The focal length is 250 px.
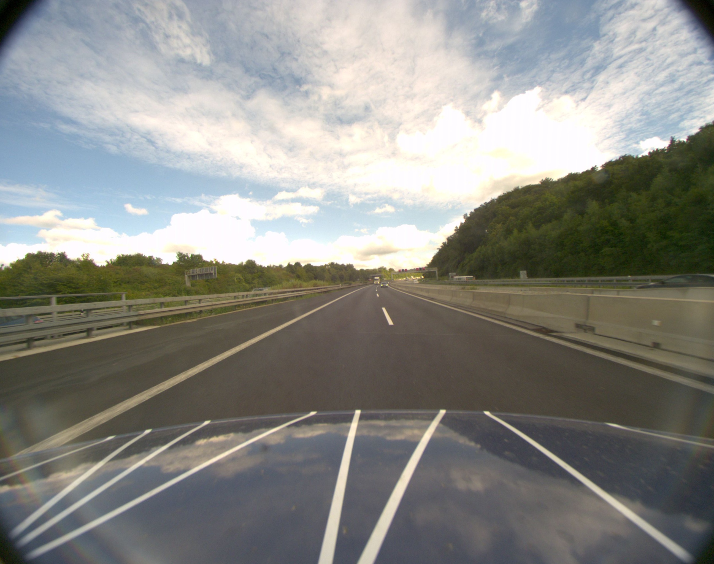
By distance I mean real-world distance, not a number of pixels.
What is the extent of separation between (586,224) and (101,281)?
7427cm

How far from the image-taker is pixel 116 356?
6.23 meters

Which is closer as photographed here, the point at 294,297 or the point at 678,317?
the point at 678,317

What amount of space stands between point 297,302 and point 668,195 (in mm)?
52042

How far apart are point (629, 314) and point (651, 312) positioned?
42 cm

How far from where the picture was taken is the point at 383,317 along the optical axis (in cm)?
1130

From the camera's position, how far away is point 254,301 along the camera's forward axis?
17.0 m

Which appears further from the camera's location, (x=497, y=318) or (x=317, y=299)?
(x=317, y=299)

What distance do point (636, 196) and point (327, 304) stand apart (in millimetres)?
53034

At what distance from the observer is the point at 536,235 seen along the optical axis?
60.0 metres

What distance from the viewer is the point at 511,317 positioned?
9.28 meters

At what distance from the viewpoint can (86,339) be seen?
26.3 feet

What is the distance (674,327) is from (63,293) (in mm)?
34700

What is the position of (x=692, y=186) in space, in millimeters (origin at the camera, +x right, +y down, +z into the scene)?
(43773, -12856, 32842)

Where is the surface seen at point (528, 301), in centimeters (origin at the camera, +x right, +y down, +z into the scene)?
(571, 56, 840)

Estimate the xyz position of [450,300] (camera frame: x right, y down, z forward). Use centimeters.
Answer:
(615, 105, 1670)

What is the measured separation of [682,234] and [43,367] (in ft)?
169

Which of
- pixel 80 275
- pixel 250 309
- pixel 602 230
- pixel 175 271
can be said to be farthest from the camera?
pixel 175 271

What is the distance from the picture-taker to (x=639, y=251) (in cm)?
3622

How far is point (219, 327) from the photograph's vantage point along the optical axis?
1009 cm

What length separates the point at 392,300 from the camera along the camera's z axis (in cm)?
2075

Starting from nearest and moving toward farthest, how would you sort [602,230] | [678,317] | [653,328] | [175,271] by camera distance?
1. [678,317]
2. [653,328]
3. [602,230]
4. [175,271]

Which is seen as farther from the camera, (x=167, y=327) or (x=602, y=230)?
(x=602, y=230)
